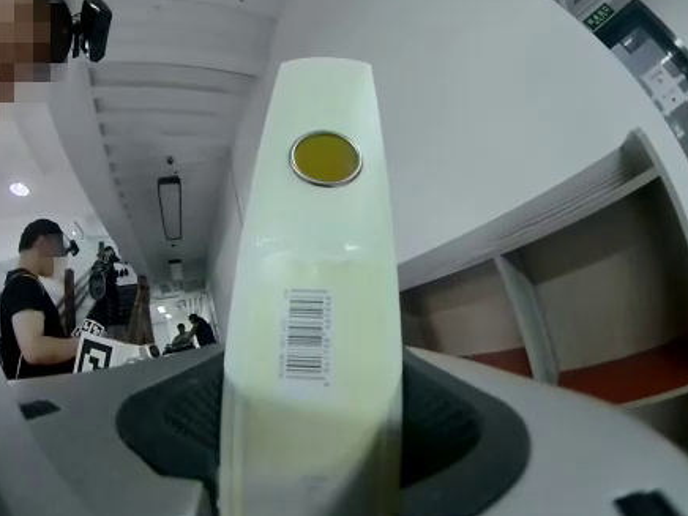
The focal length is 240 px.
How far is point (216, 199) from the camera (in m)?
2.84
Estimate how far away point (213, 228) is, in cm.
335.5
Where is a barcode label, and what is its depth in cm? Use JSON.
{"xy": [306, 333], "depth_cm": 7.7}
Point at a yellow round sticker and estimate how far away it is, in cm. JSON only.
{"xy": [324, 158], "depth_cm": 10.1}
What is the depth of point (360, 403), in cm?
7.0
